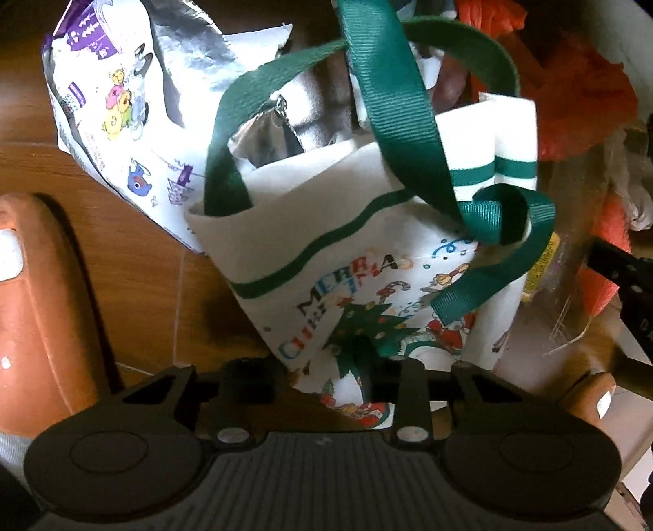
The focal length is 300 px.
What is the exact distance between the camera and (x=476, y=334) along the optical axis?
13.5 cm

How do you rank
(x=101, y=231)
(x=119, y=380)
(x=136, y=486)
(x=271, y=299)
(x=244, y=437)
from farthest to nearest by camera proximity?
(x=119, y=380)
(x=101, y=231)
(x=271, y=299)
(x=244, y=437)
(x=136, y=486)

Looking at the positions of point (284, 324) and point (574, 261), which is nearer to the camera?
point (284, 324)

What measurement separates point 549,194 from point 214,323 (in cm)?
23.5

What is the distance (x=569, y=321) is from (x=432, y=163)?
0.809ft

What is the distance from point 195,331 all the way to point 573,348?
34.4 centimetres

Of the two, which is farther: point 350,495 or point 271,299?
point 271,299

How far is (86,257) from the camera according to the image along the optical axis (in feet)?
0.466

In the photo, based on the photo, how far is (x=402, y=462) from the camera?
0.050 meters

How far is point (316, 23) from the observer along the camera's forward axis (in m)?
0.113

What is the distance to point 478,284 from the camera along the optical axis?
0.115 metres

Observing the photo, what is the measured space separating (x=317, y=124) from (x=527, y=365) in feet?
0.846

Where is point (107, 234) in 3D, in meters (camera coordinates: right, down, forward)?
(-0.122, -0.022, 0.141)

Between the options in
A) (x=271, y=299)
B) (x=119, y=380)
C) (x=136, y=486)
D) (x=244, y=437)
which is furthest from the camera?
(x=119, y=380)

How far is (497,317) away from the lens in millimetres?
125

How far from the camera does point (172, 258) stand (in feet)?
0.497

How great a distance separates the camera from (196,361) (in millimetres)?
173

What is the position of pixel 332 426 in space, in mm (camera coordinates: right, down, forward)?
(6, 114, 209)

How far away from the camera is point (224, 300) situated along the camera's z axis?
0.162 m

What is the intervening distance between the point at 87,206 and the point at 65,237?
1.00 inches

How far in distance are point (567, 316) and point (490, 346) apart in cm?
16.0

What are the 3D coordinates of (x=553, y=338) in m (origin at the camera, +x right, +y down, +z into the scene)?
(0.209, 0.059, 0.217)

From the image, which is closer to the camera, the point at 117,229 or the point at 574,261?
the point at 117,229
